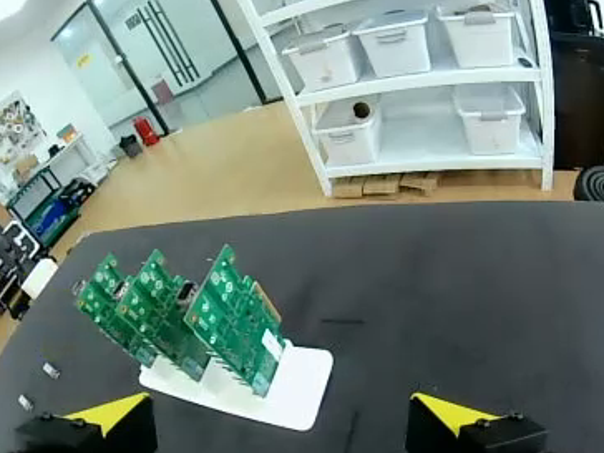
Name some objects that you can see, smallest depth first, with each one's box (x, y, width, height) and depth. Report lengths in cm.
1. green circuit board: [186, 246, 99, 151], 24.2 cm
2. green circuit board: [116, 249, 95, 131], 27.1 cm
3. white plastic stand: [139, 342, 195, 89], 30.0 cm
4. white plastic storage bin: [436, 5, 78, 63], 91.5 cm
5. white plastic storage bin: [353, 10, 77, 68], 107.2 cm
6. white plastic storage bin: [455, 85, 71, 69], 115.0 cm
7. white plastic storage bin: [282, 25, 76, 65], 123.0 cm
8. white plastic storage bin: [314, 98, 68, 68], 146.3 cm
9. red fire extinguisher: [134, 118, 25, 28], 390.7 cm

